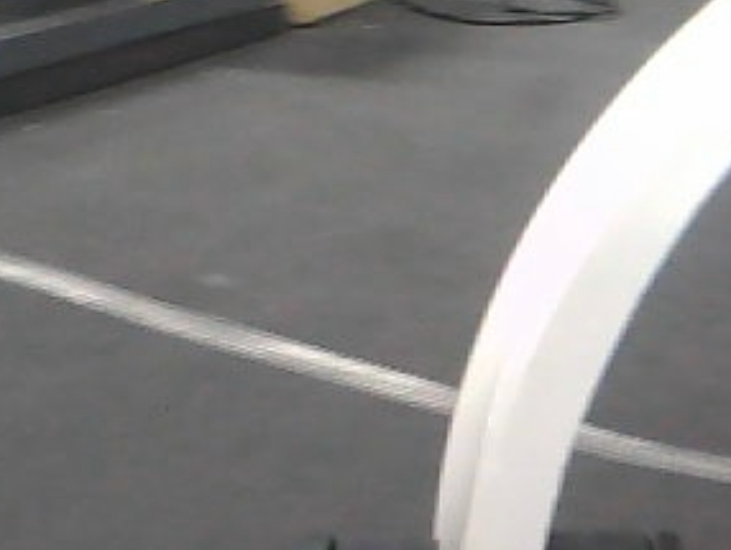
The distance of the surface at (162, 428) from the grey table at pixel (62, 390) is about 84 millimeters.
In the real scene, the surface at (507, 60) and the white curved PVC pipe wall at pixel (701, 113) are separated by 1512 millimeters, point to point.
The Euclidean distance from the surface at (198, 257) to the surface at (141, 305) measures 93 millimeters.
